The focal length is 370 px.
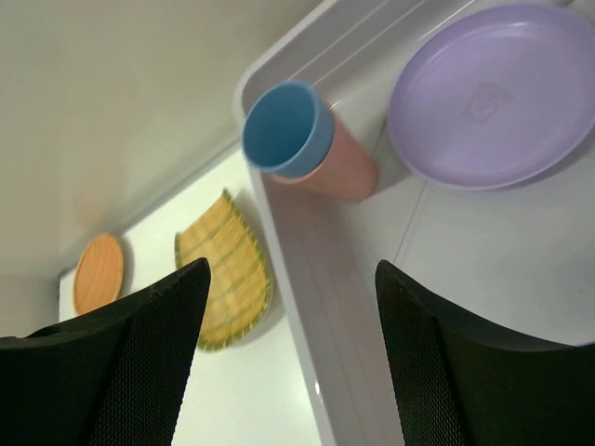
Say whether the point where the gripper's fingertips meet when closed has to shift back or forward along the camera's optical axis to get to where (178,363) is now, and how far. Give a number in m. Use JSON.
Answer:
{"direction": "back", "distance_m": 0.036}

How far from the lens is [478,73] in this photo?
1.296ft

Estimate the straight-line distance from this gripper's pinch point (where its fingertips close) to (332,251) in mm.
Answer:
276

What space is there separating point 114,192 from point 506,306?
631 mm

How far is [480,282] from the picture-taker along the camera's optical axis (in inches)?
13.72

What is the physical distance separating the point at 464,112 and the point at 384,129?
0.092 meters

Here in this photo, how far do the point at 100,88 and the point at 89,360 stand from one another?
48.6 centimetres

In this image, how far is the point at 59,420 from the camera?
0.208 ft

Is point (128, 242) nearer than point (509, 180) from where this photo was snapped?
No

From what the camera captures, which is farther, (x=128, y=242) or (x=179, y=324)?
(x=128, y=242)

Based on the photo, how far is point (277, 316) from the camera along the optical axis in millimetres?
477

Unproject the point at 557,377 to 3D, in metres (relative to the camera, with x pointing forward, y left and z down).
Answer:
(0.046, -0.032, 0.020)

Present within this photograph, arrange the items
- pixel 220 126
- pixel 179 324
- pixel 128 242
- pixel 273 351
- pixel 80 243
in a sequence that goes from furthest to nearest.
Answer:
1. pixel 80 243
2. pixel 128 242
3. pixel 220 126
4. pixel 273 351
5. pixel 179 324

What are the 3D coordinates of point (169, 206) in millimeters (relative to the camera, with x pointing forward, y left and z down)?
(663, 248, -25)

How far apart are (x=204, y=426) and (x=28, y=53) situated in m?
0.510

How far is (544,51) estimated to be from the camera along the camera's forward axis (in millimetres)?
362

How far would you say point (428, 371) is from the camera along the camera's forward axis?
0.278ft

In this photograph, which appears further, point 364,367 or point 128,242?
point 128,242

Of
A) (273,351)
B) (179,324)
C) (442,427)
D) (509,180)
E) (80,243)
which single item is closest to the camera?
(442,427)

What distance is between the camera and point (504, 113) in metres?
0.371

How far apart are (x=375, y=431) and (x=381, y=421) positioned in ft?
0.049

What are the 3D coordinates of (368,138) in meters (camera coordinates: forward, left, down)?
(0.456, -0.079, -0.102)

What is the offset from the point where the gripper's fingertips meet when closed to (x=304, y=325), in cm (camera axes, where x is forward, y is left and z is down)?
(17.6, -0.5, 7.5)

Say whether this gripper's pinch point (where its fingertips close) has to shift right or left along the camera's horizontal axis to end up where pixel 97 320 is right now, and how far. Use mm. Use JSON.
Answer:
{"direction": "left", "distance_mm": 43}

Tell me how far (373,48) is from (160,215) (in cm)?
46.6

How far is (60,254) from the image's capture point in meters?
0.791

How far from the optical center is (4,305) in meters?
0.791
